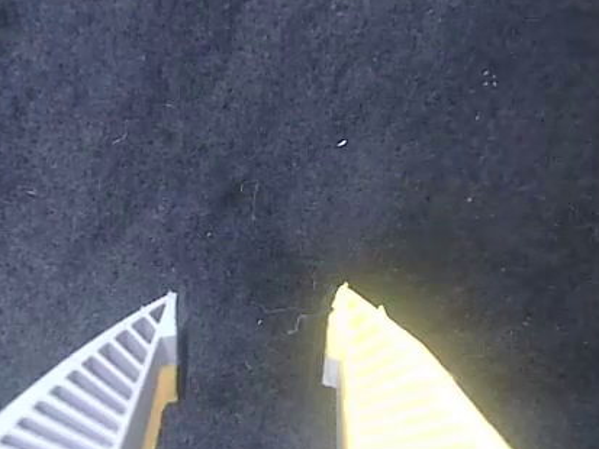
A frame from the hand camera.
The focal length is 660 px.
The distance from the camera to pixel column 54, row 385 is 9.9 centimeters.
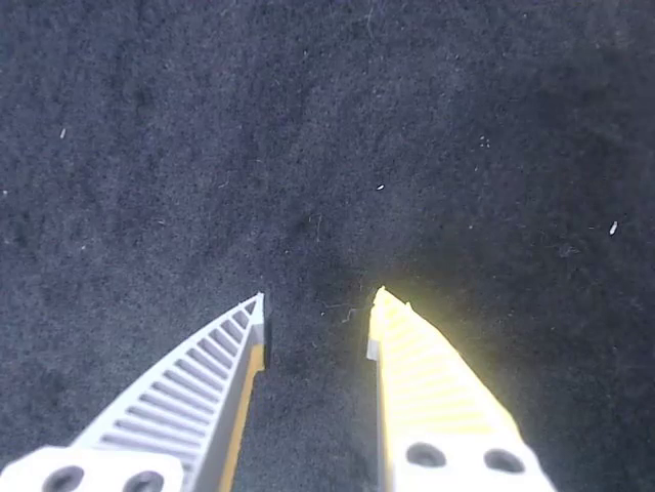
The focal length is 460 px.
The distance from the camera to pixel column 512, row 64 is 14.3 centimeters.
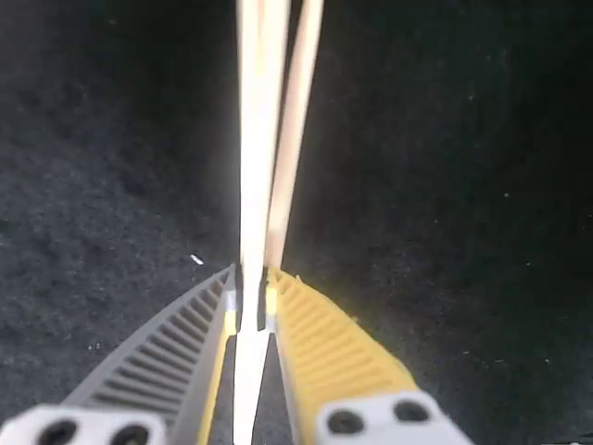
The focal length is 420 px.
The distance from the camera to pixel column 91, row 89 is 11.4 centimeters.
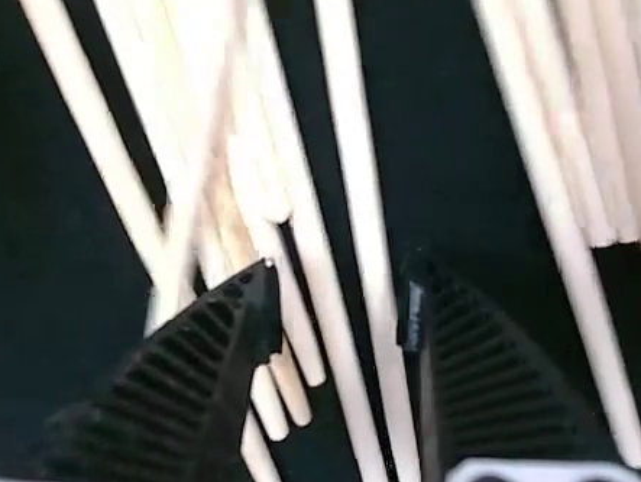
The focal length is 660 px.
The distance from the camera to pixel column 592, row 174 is 12.4 centimeters.
